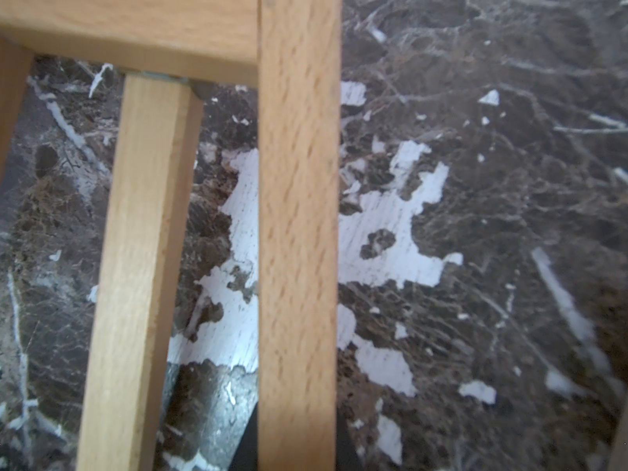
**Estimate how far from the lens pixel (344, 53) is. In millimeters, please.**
122

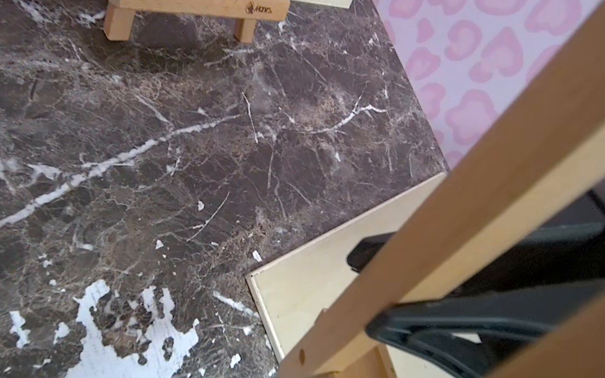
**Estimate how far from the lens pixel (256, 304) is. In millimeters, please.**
305

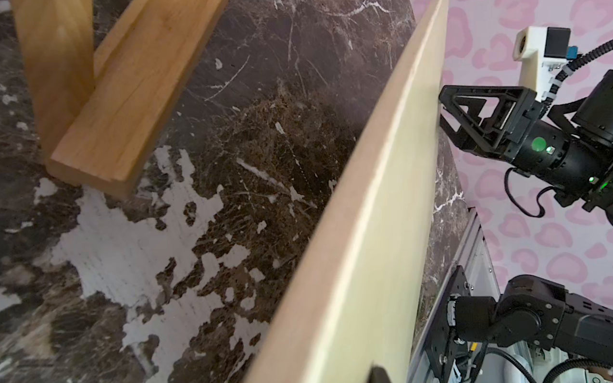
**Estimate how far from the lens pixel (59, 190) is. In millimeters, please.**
162

